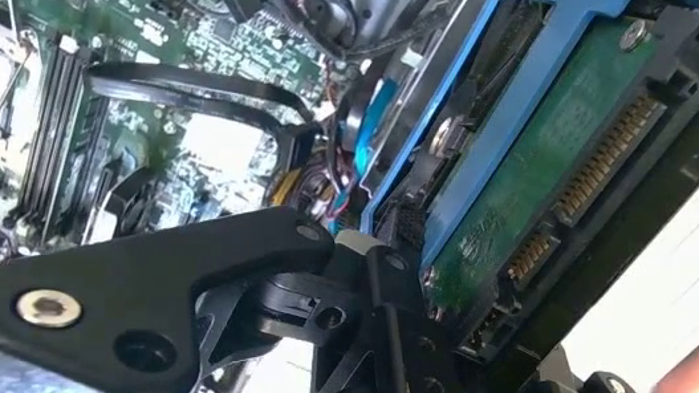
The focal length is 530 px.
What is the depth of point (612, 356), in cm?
49.6
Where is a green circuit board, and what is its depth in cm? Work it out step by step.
Location: (589, 86)
Opposite edges: (444, 308), (618, 45)
Size in pixels = sqrt((618 - 444)**2 + (308 - 45)**2) = 315 px
True size ~ 6.4 cm
Depth = focal length * true size / size in pixels = 530 * 6.4 / 315 = 10.8 cm
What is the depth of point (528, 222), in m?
0.104
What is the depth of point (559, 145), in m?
0.104
